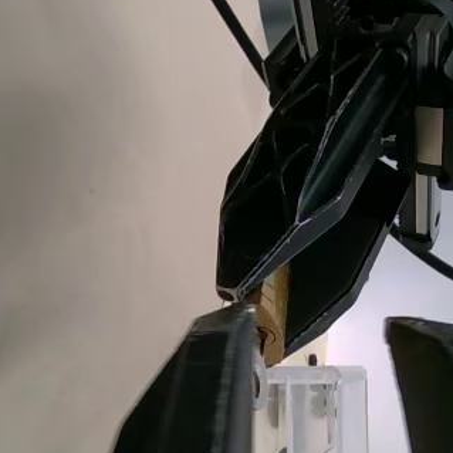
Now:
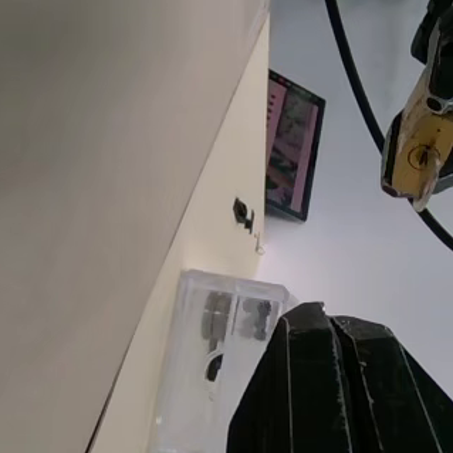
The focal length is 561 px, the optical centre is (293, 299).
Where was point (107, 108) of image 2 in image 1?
[64, 267]
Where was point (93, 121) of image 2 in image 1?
[46, 286]
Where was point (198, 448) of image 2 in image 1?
out of view
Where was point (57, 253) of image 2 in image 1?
[36, 423]
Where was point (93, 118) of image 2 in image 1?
[45, 283]
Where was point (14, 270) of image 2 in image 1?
out of view
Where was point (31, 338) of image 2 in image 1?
out of view
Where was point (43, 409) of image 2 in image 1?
out of view
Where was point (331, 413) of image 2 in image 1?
on the gripper
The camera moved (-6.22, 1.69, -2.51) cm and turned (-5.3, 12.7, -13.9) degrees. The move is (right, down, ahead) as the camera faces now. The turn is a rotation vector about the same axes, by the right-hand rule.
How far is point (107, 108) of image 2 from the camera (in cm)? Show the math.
In image 1: (64, 267)
Lens distortion: small
With the camera's turn undone = (64, 267) rotated by (5.3, -12.7, 13.9) degrees = (-78, 129)
Shift in x = -78 - 107 = -185 px
Pixels from centre = -78 - 293 = -371 px
Depth = (focal length * move right - pixels from centre * move ahead) / shift = (561 * (-6.22) - (-371) * (-2.51)) / (-185) = (-3489.42 - 931.21) / (-185) = -4420.63 / (-185) = 23.9 cm
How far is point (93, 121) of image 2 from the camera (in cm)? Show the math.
In image 1: (46, 286)
Lens distortion: small
With the camera's turn undone = (46, 286) rotated by (5.3, -12.7, 13.9) degrees = (-105, 144)
Shift in x = -105 - 93 = -198 px
Pixels from centre = -105 - 293 = -398 px
Depth = (focal length * move right - pixels from centre * move ahead) / shift = (561 * (-6.22) - (-398) * (-2.51)) / (-198) = (-3489.42 - 998.98) / (-198) = -4488.4 / (-198) = 22.7 cm
